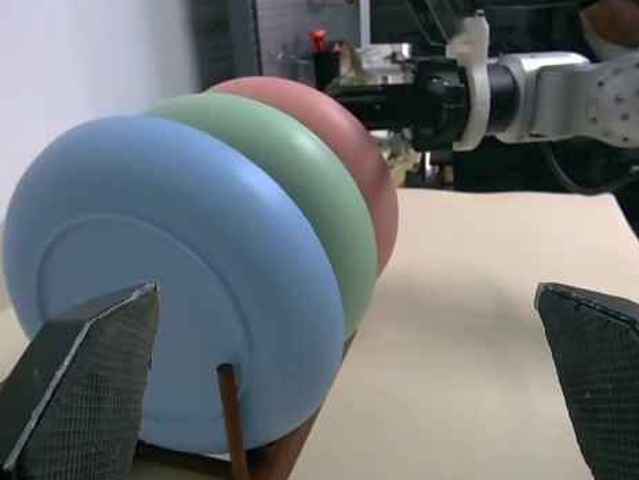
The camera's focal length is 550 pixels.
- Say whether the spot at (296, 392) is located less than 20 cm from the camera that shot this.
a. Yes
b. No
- b
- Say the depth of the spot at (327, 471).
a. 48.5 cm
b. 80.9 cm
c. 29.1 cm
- c
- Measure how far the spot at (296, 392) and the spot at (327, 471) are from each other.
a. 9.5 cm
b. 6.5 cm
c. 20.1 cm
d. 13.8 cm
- b
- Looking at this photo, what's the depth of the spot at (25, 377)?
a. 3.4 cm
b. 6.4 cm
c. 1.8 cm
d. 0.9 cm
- b
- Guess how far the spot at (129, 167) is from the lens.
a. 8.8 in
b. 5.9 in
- a
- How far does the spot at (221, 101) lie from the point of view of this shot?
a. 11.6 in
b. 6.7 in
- a
